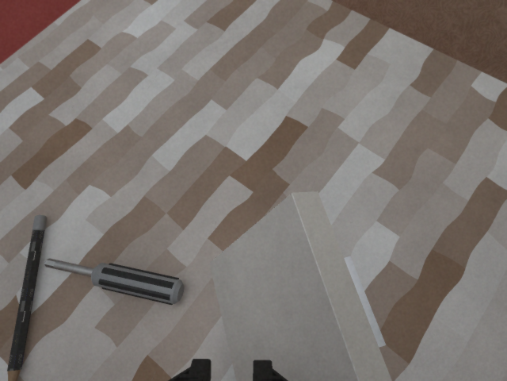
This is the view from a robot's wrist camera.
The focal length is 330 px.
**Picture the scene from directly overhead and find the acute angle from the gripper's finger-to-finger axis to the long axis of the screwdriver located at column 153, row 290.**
about 11 deg

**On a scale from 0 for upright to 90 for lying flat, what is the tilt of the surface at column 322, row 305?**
about 34 deg

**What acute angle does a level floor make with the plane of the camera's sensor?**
about 22 deg

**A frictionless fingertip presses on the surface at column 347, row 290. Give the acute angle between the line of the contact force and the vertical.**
about 34 deg

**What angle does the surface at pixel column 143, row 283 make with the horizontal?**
about 8 deg

